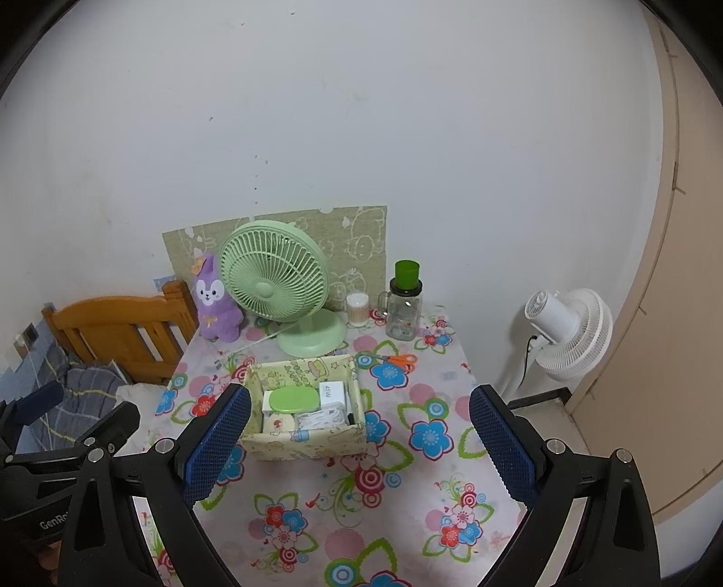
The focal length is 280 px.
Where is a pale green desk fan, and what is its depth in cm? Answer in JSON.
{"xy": [274, 272], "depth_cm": 44.2}
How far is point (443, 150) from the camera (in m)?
0.534
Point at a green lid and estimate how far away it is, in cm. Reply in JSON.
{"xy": [405, 270], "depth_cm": 56.0}
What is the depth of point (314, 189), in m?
0.581
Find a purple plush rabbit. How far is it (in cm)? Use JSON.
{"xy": [219, 314], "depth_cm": 63.4}
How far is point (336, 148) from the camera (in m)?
0.527
